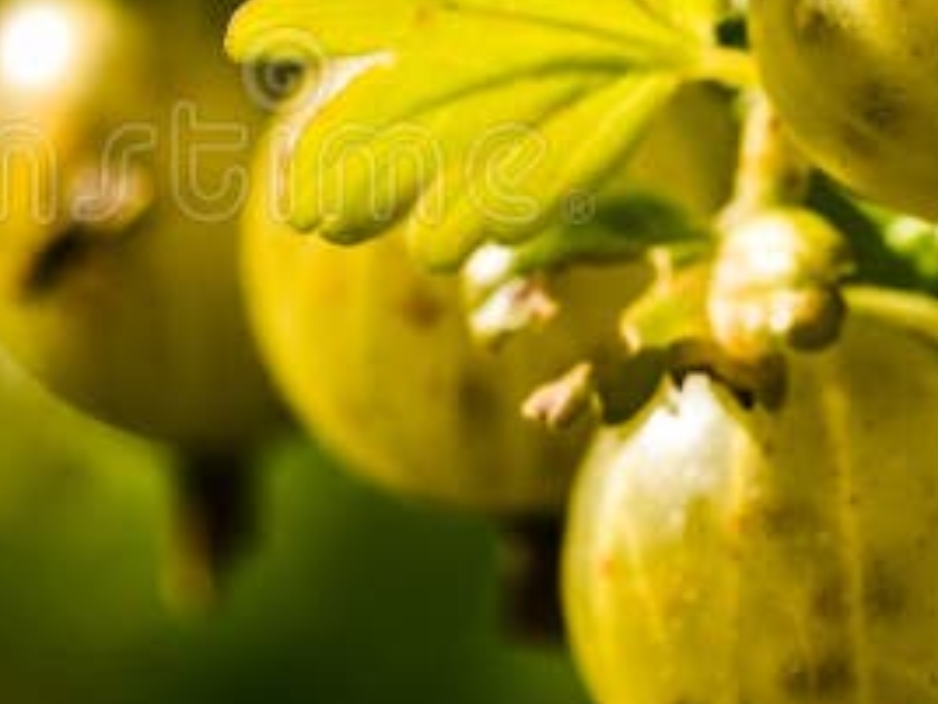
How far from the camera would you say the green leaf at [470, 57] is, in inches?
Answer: 6.0
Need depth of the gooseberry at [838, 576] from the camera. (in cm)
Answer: 15.3
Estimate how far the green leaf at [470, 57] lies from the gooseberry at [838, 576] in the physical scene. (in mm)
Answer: 20
